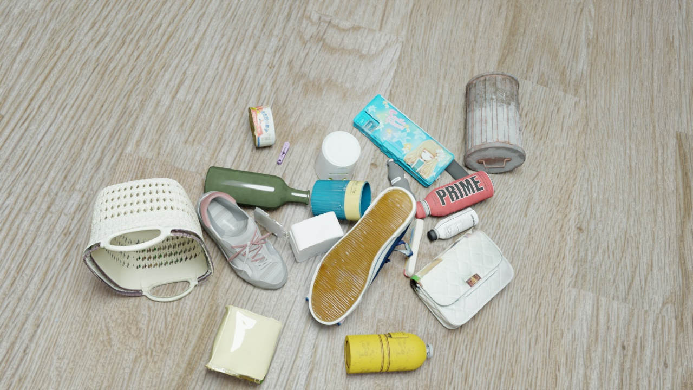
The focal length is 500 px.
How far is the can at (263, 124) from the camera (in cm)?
105.1
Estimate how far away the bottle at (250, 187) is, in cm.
100.9
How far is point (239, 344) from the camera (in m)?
0.862
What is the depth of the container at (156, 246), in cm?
86.3
